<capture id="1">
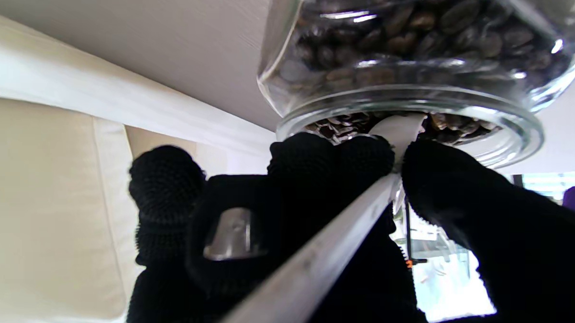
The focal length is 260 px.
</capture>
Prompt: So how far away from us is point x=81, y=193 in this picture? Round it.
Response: Around 11 inches

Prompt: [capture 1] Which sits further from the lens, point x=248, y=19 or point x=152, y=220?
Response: Point x=248, y=19

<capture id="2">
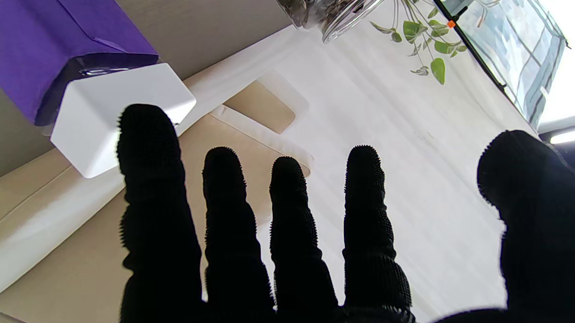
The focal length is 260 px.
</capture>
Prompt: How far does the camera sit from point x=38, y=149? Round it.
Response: Around 14 inches

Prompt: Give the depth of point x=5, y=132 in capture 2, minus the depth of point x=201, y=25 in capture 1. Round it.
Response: 2 inches

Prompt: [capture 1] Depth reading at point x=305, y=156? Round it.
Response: Around 3 inches

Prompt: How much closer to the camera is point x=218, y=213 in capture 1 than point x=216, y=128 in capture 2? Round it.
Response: 16 inches

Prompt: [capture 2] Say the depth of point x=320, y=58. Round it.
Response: Around 24 inches

